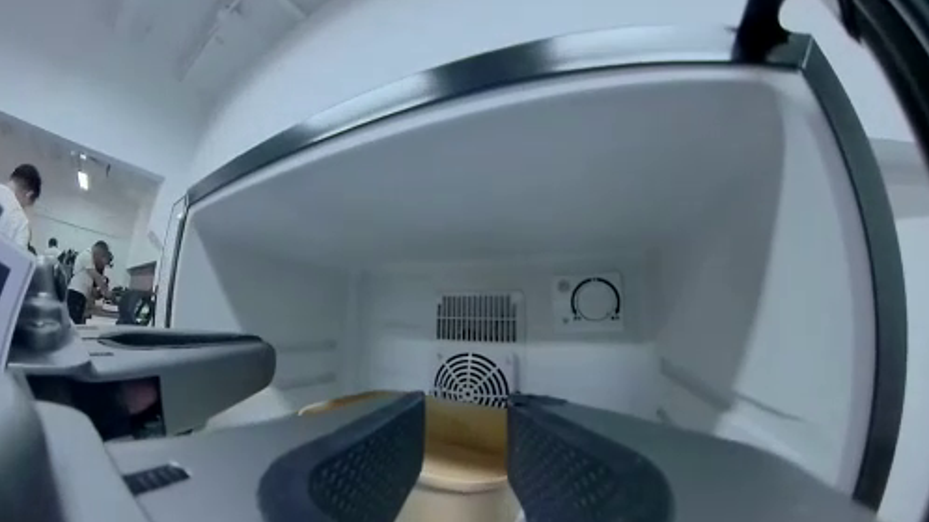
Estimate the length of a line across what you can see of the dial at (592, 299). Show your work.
Real size ≈ 4.9 cm
Endpoints: (569, 299), (620, 299)
Size in pixels = 620 - 569 = 51 px
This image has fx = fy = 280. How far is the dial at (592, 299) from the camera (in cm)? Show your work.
Depth = focal length * real size / size in pixels = 280 * 4.9 / 51 = 26.9 cm
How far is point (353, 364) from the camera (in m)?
0.343
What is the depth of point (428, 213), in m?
0.172
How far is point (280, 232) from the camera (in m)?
0.208
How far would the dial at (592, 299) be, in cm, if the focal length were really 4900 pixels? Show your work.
Depth = focal length * real size / size in pixels = 4900 * 4.9 / 51 = 470.8 cm
